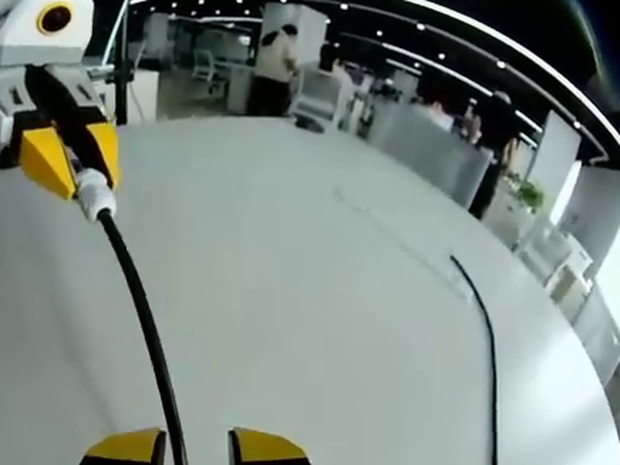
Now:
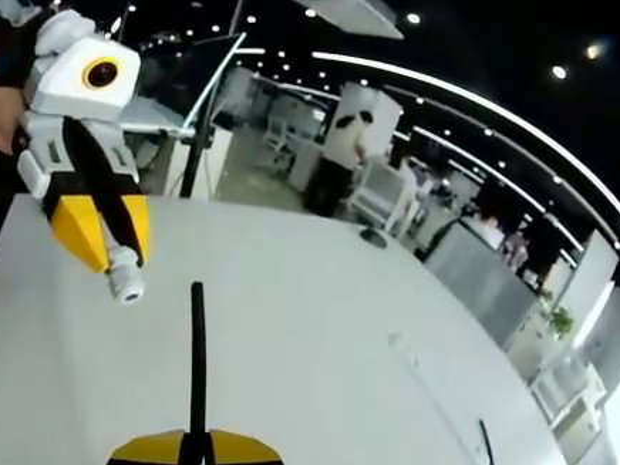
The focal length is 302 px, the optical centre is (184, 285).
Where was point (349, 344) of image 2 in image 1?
[294, 197]
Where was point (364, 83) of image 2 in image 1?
[284, 0]
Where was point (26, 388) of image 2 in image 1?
[12, 280]
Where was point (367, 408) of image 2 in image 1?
[324, 240]
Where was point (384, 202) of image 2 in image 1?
[324, 104]
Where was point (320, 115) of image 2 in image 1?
[246, 40]
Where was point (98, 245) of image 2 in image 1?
moved
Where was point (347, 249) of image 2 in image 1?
[283, 136]
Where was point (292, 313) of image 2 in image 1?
[234, 182]
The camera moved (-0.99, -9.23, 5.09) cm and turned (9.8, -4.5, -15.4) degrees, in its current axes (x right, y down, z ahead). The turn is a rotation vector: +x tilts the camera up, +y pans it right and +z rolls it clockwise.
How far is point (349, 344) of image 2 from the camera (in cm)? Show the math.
Match in image 1: (294, 197)
Lens distortion: too large to triangulate
Depth: about 38.0 cm
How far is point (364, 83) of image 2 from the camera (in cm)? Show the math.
Match in image 1: (284, 0)
Lens distortion: too large to triangulate
Depth: about 386.9 cm
